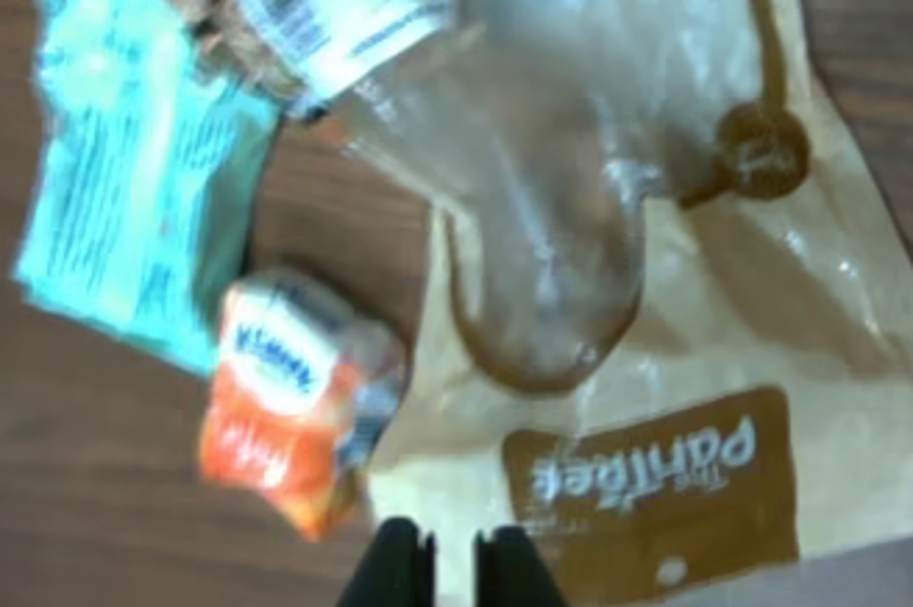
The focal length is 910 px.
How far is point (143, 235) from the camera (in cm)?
26.9
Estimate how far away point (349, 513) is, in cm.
30.1
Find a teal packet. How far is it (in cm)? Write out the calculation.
Position in the image: (162, 132)
Edges: (51, 132), (268, 145)
Apparent size = √((268 - 51)² + (145 - 132)²) = 217 px
Real size ≈ 6.3 cm
Depth = focal length × real size / apparent size = 910 × 6.3 / 217 = 26.4 cm
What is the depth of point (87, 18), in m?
0.25
